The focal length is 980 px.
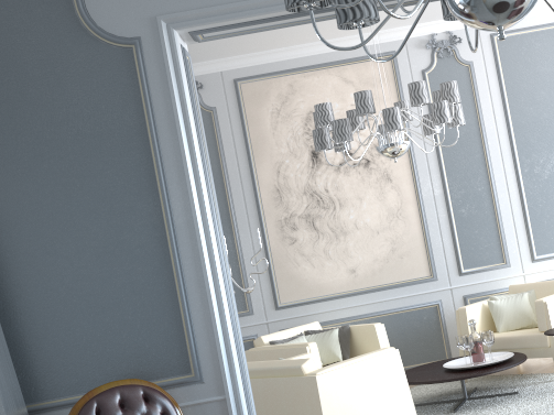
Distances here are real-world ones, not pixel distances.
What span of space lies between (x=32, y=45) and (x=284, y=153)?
3741 mm

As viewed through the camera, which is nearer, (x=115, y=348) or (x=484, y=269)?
(x=115, y=348)

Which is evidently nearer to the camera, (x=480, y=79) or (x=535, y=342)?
(x=535, y=342)

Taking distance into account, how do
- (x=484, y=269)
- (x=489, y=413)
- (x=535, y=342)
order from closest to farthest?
(x=489, y=413) → (x=535, y=342) → (x=484, y=269)

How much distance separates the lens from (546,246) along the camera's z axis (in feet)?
24.8

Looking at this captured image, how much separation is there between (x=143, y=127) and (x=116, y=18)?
0.46 metres

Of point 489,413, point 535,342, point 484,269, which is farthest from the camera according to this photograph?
point 484,269

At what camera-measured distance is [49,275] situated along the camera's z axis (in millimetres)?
4090

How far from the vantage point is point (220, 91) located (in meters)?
7.75

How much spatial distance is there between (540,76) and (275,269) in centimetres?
259

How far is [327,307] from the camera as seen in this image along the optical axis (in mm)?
7648

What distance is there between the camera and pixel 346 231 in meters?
7.66

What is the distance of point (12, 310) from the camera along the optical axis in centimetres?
409

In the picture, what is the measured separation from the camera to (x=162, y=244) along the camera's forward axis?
4068 millimetres

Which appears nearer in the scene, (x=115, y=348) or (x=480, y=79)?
(x=115, y=348)

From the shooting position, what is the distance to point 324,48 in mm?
7700

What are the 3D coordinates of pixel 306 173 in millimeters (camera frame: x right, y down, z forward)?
(237, -268, 7691)

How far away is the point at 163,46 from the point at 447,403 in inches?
133

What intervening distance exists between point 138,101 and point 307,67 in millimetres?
3762

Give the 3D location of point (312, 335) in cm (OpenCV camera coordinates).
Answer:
(26, 93, 711)

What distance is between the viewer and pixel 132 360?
406cm

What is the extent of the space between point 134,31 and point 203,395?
60.0 inches

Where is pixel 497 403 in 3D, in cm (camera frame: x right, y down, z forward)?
(138, 123, 601)
